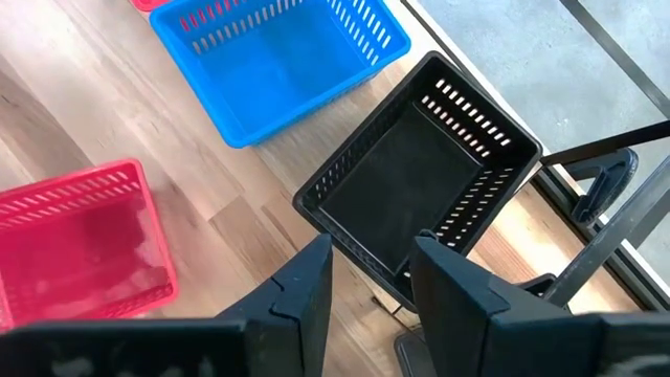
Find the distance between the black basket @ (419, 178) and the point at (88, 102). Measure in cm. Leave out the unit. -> 31.3
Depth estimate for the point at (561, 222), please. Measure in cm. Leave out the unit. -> 36.2
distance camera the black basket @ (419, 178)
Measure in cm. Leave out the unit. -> 30.2
